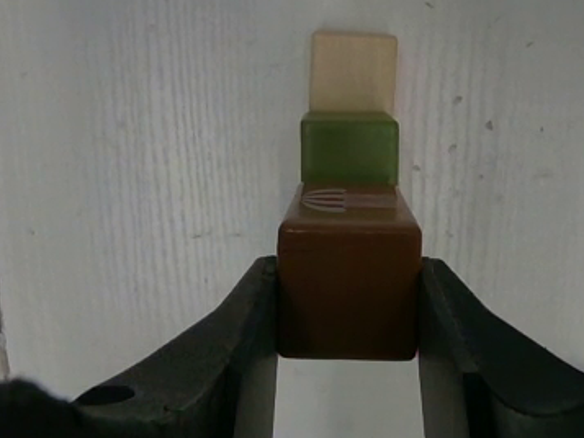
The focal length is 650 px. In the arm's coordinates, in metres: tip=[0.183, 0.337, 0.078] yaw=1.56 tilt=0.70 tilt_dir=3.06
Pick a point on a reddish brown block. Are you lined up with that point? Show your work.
Reddish brown block: at (347, 267)
Spot straight below the gripper: (353, 255)
Offset right in the picture ≈ -0.002 m
Offset up in the picture ≈ 0.003 m
Picture right, in the arm's axes = (cos(yaw), sin(yaw)) = (cos(1.56), sin(1.56)) = (0.011, 1.000)
Picture up, in the arm's axes = (-sin(yaw), cos(yaw)) = (-1.000, 0.011)
Move = offset right · picture right + offset up · picture up = -0.002 · (0.011, 1.000) + 0.003 · (-1.000, 0.011) = (-0.003, -0.002) m
Target = tip + move = (0.183, 0.337) + (-0.003, -0.002) = (0.180, 0.335) m
Length of the move = √((-0.003)² + (-0.002)²) = 0.004 m
Lined up (within 0.02 m)? 0.004 < 0.02, so yes
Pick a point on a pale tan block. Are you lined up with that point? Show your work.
Pale tan block: at (354, 72)
Spot straight below the gripper: (353, 255)
Offset right in the picture ≈ 0.005 m
Offset up in the picture ≈ 0.041 m
Picture right, in the arm's axes = (cos(yaw), sin(yaw)) = (cos(1.56), sin(1.56)) = (0.011, 1.000)
Picture up, in the arm's axes = (-sin(yaw), cos(yaw)) = (-1.000, 0.011)
Move = offset right · picture right + offset up · picture up = 0.005 · (0.011, 1.000) + 0.041 · (-1.000, 0.011) = (-0.041, 0.005) m
Target = tip + move = (0.183, 0.337) + (-0.041, 0.005) = (0.142, 0.342) m
Length of the move = √((-0.041)² + 0.005²) = 0.041 m
Lined up (within 0.02 m)? 0.041 ≥ 0.02, so no
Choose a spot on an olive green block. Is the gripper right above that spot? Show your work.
Olive green block: at (349, 149)
Spot straight below the gripper: (353, 255)
Offset right in the picture ≈ 0.001 m
Offset up in the picture ≈ 0.019 m
Picture right, in the arm's axes = (cos(yaw), sin(yaw)) = (cos(1.56), sin(1.56)) = (0.011, 1.000)
Picture up, in the arm's axes = (-sin(yaw), cos(yaw)) = (-1.000, 0.011)
Move = offset right · picture right + offset up · picture up = 0.001 · (0.011, 1.000) + 0.019 · (-1.000, 0.011) = (-0.019, 0.001) m
Target = tip + move = (0.183, 0.337) + (-0.019, 0.001) = (0.164, 0.338) m
Length of the move = √((-0.019)² + 0.001²) = 0.019 m
Lined up (within 0.02 m)? 0.019 < 0.02, so yes
